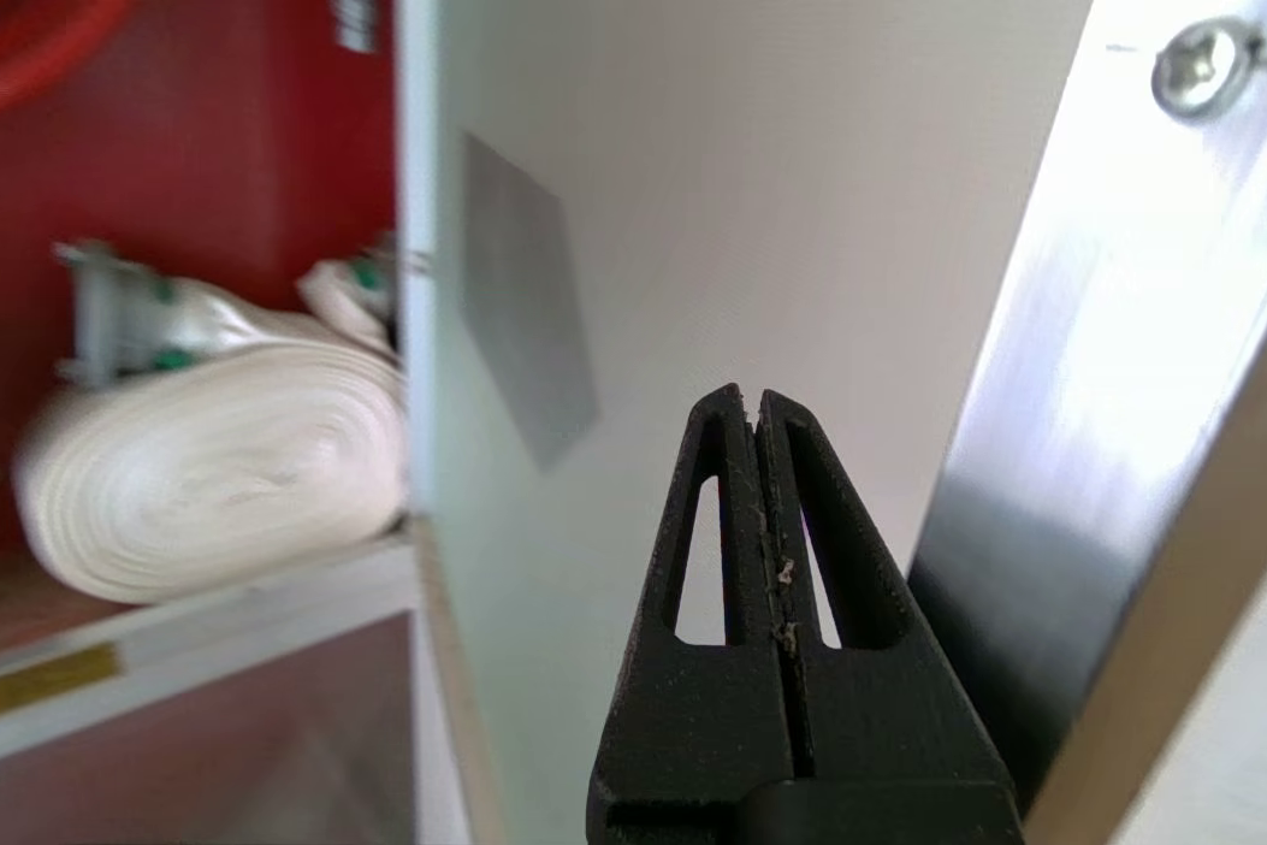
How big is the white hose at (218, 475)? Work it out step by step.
True size ≈ 21.7 cm
Edge pixels: (179, 321), (244, 578)
Size in pixels = √((244 - 179)² + (578 - 321)²) = 265 px
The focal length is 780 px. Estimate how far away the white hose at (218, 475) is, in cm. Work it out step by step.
Distance from the camera = focal length · true size / size in pixels = 780 · 21.7 / 265 = 63.9 cm
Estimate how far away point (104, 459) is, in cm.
55.0
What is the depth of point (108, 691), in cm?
58.7
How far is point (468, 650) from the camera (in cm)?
75.7
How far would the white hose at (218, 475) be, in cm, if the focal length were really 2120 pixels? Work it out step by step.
Distance from the camera = focal length · true size / size in pixels = 2120 · 21.7 / 265 = 173.6 cm
